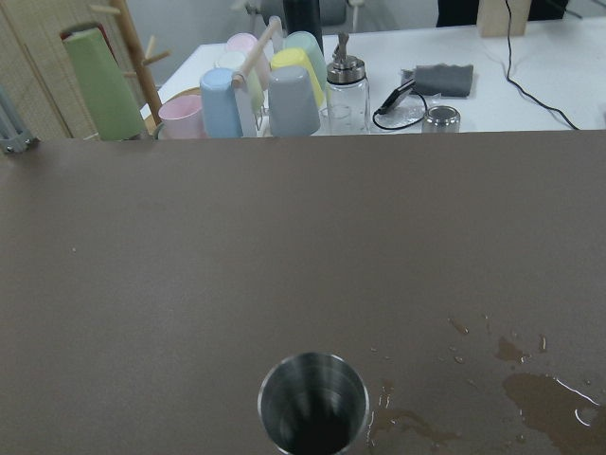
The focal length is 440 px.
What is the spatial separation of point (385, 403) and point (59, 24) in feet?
5.407

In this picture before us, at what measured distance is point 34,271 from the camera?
0.444 meters

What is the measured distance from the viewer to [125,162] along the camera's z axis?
1.903 ft

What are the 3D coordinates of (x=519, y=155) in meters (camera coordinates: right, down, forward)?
(0.238, -0.082, 0.486)

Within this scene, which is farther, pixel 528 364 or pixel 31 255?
pixel 31 255

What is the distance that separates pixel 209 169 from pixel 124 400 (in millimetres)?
296

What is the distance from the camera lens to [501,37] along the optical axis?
3.280 ft

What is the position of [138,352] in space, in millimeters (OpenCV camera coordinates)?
(-133, 99, 356)

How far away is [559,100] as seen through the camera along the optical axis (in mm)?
767

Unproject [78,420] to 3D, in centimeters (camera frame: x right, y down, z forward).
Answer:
(-16.4, 13.8, 31.8)

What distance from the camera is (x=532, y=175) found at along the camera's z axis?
45.7 cm

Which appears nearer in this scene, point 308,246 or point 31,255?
point 308,246

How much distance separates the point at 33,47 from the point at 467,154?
1446 millimetres

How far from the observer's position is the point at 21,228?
50.1 centimetres

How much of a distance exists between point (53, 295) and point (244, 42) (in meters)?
0.476

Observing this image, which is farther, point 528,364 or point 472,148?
point 472,148

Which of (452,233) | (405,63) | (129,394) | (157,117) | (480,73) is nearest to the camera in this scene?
(129,394)

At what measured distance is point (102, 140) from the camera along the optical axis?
0.669 meters

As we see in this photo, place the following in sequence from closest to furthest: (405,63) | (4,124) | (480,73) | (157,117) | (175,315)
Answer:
(175,315), (4,124), (157,117), (480,73), (405,63)

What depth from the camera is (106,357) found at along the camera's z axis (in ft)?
1.167

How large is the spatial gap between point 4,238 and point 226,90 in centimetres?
32.2

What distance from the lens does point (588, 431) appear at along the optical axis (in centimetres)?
27.0

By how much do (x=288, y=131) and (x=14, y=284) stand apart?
37.1 centimetres
